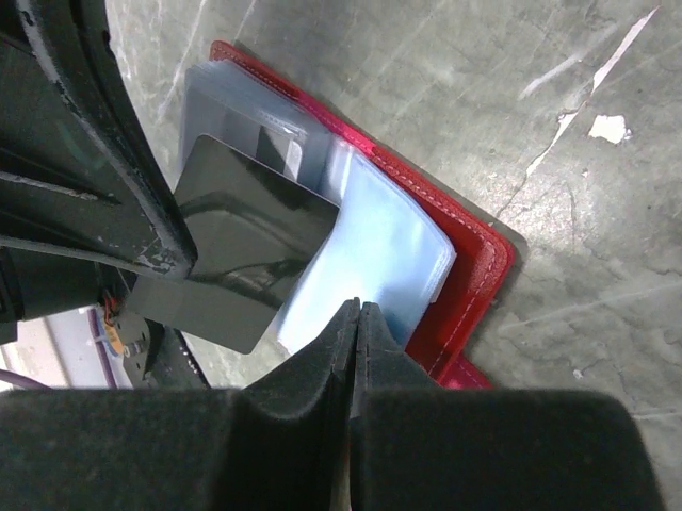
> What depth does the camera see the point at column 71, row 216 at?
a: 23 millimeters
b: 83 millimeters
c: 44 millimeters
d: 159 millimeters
d: 159 millimeters
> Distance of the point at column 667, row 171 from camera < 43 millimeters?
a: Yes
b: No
b: No
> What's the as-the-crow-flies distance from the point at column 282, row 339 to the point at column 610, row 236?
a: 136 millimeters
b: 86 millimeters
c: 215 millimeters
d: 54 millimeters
a: 136 millimeters
